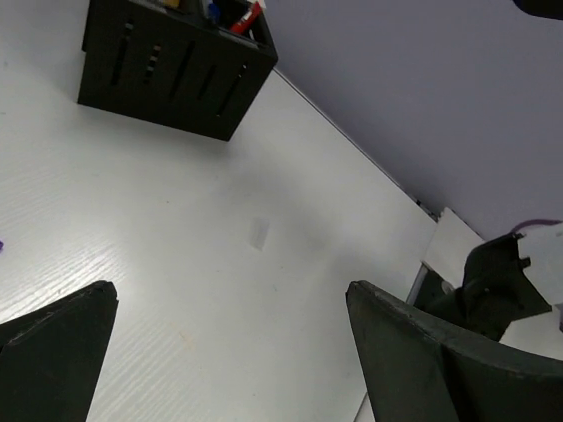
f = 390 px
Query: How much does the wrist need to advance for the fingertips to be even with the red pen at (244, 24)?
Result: 40.5 cm
